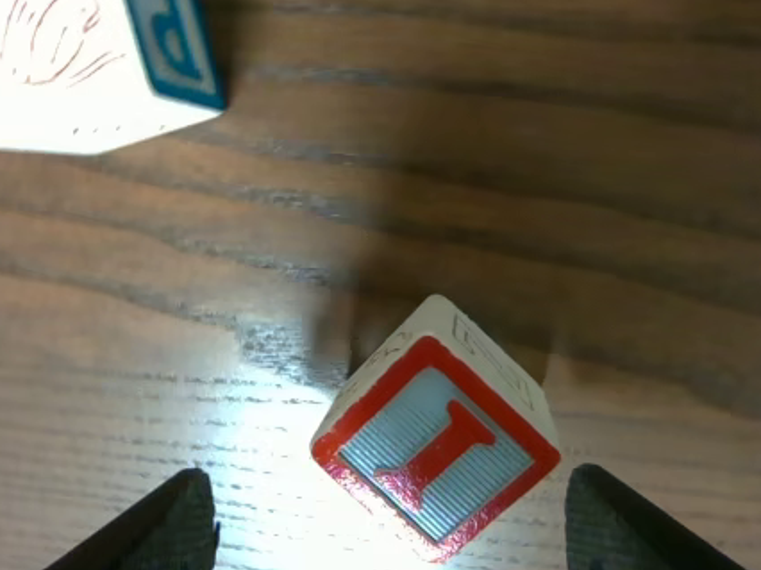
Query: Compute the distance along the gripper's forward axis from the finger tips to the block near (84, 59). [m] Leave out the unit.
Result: 0.022
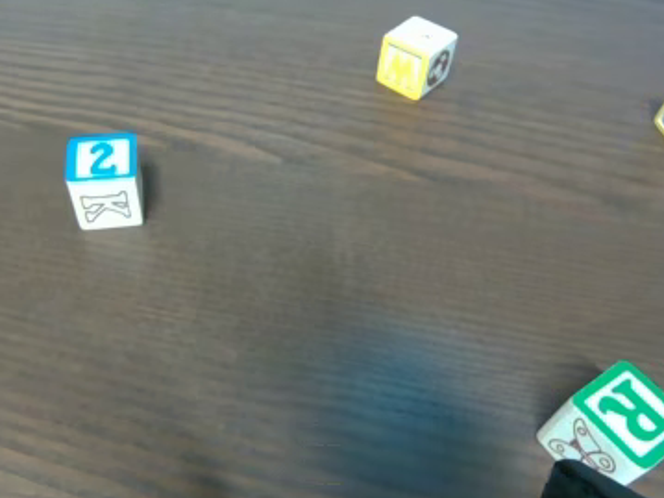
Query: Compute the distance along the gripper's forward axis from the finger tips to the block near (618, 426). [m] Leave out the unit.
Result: 0.080
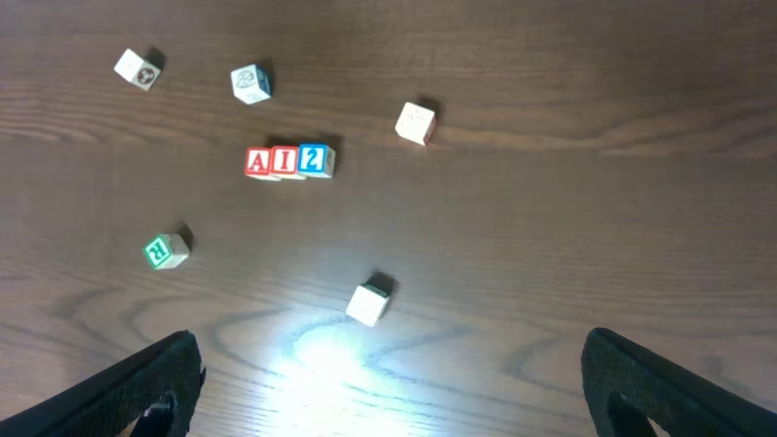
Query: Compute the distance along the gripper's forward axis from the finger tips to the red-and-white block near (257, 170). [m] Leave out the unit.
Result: 0.327
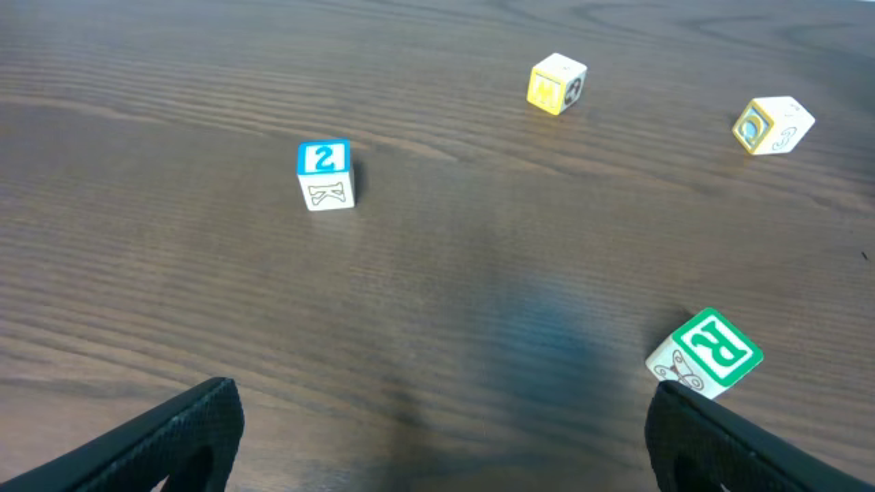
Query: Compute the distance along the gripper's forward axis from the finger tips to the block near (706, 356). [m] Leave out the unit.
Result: 0.080
